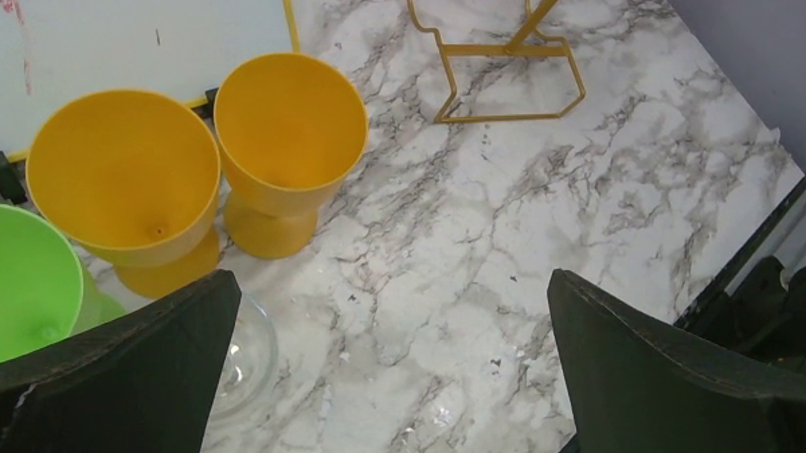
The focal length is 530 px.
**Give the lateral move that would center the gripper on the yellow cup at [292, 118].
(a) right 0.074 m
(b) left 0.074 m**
b

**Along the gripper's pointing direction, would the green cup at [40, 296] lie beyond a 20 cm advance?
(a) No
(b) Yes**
a

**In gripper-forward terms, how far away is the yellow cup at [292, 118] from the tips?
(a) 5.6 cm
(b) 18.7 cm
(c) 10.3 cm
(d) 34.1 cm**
b

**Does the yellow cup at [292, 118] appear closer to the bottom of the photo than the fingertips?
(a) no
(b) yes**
a

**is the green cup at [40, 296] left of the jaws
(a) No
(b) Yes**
b

